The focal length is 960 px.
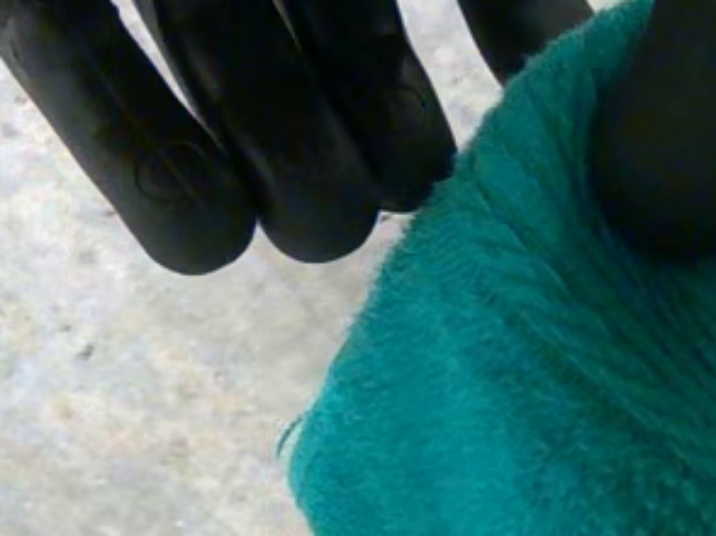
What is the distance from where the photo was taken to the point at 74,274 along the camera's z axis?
0.623 meters

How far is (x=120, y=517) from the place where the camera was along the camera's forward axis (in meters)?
0.603

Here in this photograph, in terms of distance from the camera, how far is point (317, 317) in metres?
0.655

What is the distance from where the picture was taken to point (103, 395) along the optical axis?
61.4cm

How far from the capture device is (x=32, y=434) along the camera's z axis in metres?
0.600

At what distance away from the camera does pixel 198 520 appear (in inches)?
24.13

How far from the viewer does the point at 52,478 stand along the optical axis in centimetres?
59.8

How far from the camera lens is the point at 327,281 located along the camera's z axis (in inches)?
26.00

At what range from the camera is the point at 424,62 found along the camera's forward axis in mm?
708
